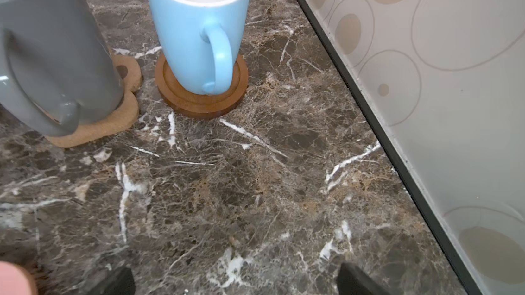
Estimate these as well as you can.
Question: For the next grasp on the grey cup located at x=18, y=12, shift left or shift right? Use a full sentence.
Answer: For alignment with the grey cup located at x=18, y=12, the direction of travel is left.

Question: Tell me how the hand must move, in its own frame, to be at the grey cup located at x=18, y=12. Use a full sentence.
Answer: Using the gripper's own axes, the move from the fingertips to the grey cup located at x=18, y=12 is 11.9 cm to the left, 10.1 cm up and 7.9 cm forward.

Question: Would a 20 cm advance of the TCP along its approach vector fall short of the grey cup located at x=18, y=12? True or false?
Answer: False

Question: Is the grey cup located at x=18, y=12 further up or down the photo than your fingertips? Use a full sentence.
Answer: In the photo, the grey cup located at x=18, y=12 appears further up.

